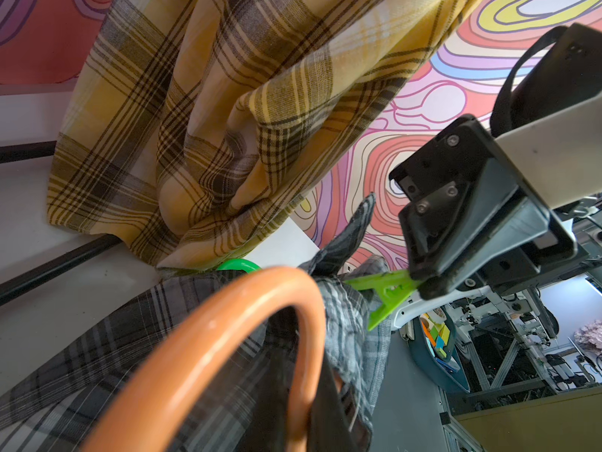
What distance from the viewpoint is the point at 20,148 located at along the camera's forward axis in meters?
0.313

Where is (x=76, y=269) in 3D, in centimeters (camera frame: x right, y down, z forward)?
(-29.5, 5.3, 31.1)

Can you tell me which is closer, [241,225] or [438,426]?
[241,225]

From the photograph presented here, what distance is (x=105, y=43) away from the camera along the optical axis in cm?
22.9

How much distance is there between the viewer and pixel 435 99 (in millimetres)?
633

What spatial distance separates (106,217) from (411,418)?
0.807m

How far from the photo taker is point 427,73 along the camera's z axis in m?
0.613

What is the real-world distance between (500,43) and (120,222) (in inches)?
31.83

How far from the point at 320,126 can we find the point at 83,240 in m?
0.362

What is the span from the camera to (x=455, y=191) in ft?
0.528

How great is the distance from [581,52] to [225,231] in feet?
0.975

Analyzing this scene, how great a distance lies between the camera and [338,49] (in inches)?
5.74

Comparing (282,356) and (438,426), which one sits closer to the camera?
(282,356)

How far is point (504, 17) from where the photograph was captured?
54.9 centimetres

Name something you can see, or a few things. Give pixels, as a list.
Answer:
- pale green clothespin [384, 291]
- orange hanger [210, 325]

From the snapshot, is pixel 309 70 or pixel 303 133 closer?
pixel 309 70

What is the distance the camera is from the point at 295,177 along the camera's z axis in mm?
214

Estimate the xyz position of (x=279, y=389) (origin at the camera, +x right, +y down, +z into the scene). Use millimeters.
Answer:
(-7, 44, 73)
